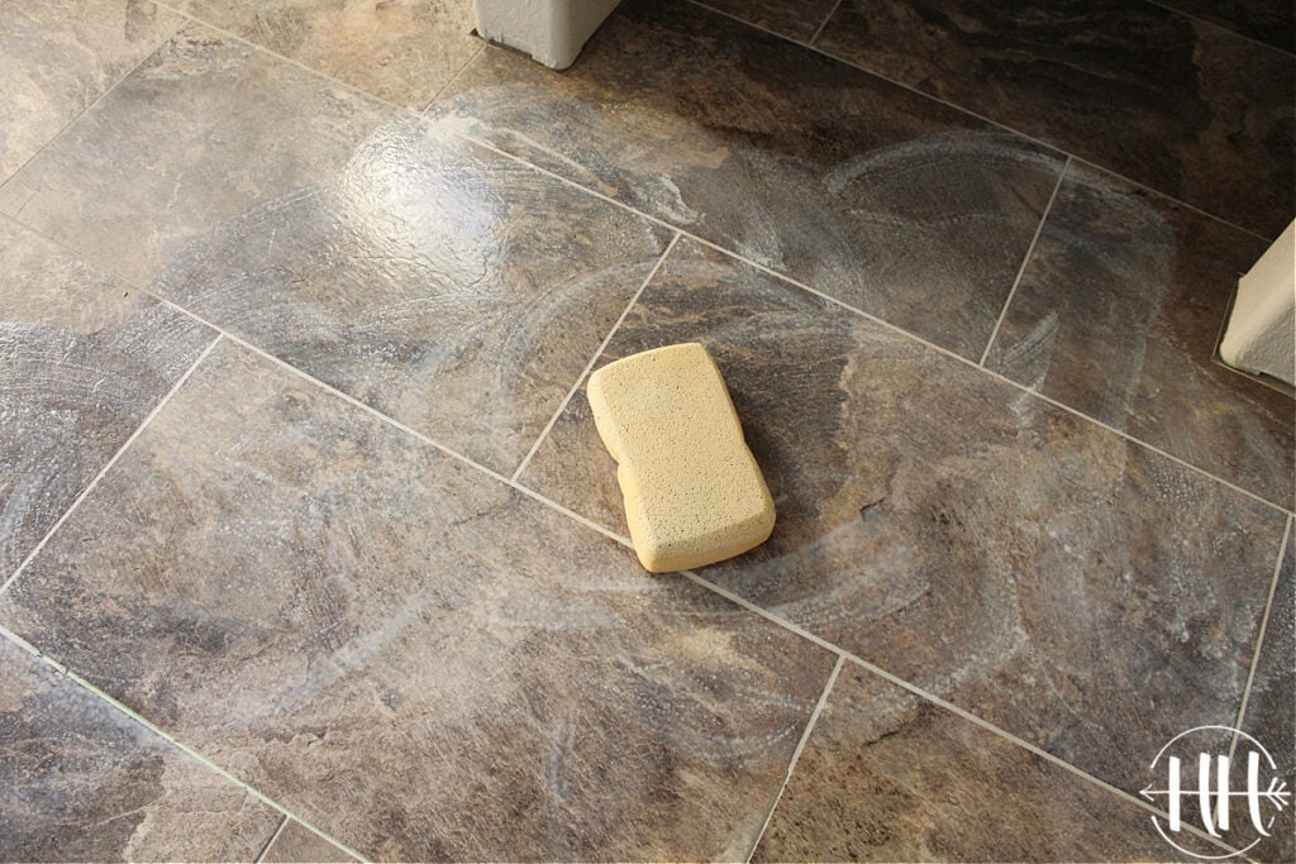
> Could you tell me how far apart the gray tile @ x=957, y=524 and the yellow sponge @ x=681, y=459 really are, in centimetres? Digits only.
23.0
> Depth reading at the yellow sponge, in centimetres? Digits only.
104.8
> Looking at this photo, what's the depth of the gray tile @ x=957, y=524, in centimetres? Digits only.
109.5
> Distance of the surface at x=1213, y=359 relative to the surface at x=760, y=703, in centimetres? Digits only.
49.8
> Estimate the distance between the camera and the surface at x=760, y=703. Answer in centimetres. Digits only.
102.9
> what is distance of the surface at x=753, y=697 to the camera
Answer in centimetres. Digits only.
103.1
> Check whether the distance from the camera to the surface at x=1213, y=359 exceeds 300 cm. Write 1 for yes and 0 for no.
0
